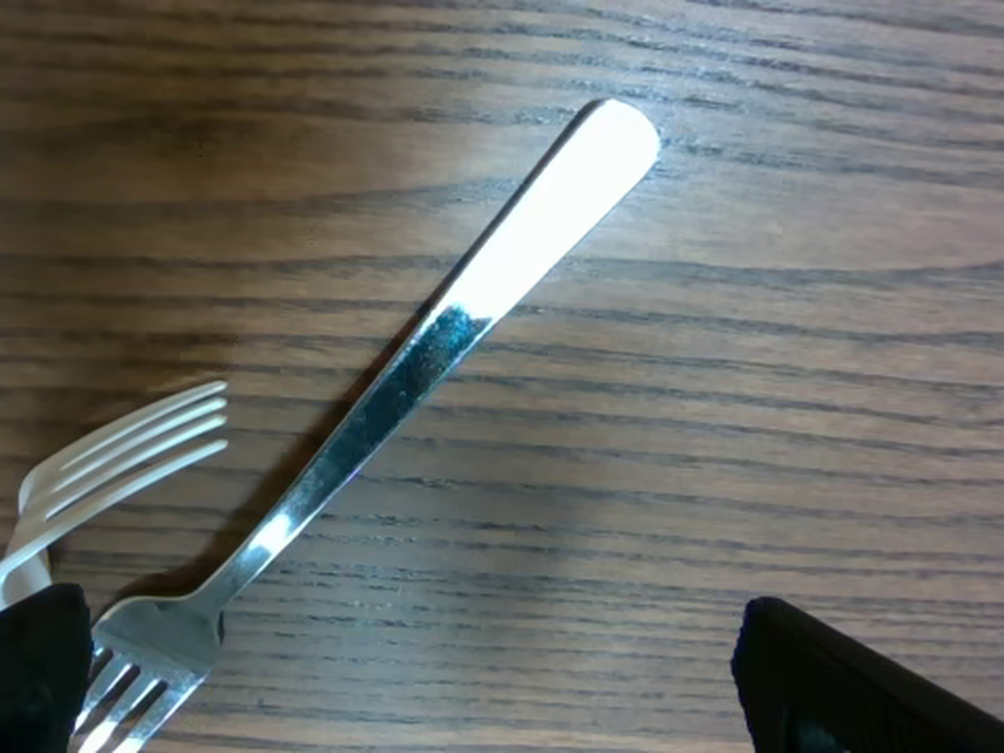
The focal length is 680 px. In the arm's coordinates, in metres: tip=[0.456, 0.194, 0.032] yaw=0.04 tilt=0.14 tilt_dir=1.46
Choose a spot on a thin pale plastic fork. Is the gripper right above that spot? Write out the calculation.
Thin pale plastic fork: at (143, 448)
Going straight down, the gripper lands at: (408, 492)
Gap right in the picture ≈ -0.050 m
Gap up in the picture ≈ 0.010 m
Picture right, in the arm's axes = (cos(yaw), sin(yaw)) = (cos(0.04), sin(0.04)) = (0.999, 0.040)
Picture up, in the arm's axes = (-sin(yaw), cos(yaw)) = (-0.040, 0.999)
Move = gap right × picture right + gap up × picture up = -0.050 × (0.999, 0.040) + 0.010 × (-0.040, 0.999) = (-0.050, 0.008) m
Target = tip + move = (0.456, 0.194) + (-0.050, 0.008) = (0.406, 0.202) m
Length of the move = √((-0.050)² + 0.008²) = 0.051 m
Lined up (within 0.02 m)? 0.051 ≥ 0.02, so no
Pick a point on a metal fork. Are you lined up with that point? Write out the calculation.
Metal fork: at (155, 634)
Going straight down, the gripper lands at: (408, 492)
Gap right in the picture ≈ -0.052 m
Gap up in the picture ≈ -0.032 m
Picture right, in the arm's axes = (cos(yaw), sin(yaw)) = (cos(0.04), sin(0.04)) = (0.999, 0.040)
Picture up, in the arm's axes = (-sin(yaw), cos(yaw)) = (-0.040, 0.999)
Move = gap right × picture right + gap up × picture up = -0.052 × (0.999, 0.040) + (-0.032) × (-0.040, 0.999) = (-0.051, -0.034) m
Target = tip + move = (0.456, 0.194) + (-0.051, -0.034) = (0.405, 0.160) m
Length of the move = √((-0.051)² + (-0.034)²) = 0.061 m
Lined up (within 0.02 m)? 0.061 ≥ 0.02, so no
